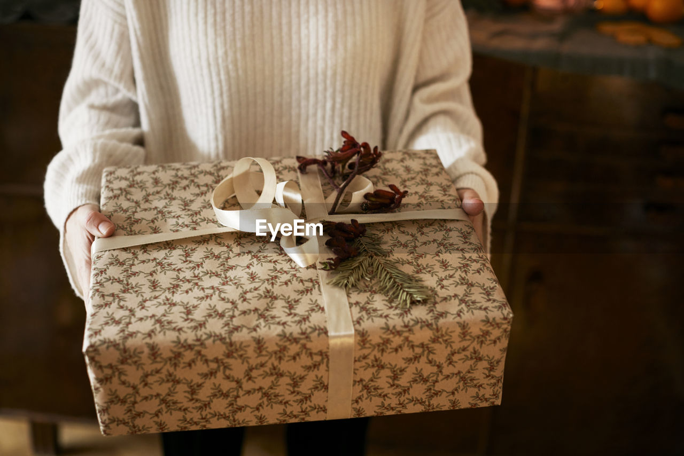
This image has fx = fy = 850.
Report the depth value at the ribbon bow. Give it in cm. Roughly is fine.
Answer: roughly 88 centimeters
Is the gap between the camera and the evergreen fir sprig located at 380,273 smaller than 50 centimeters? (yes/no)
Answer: no
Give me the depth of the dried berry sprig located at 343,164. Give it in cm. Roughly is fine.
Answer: roughly 93 centimeters
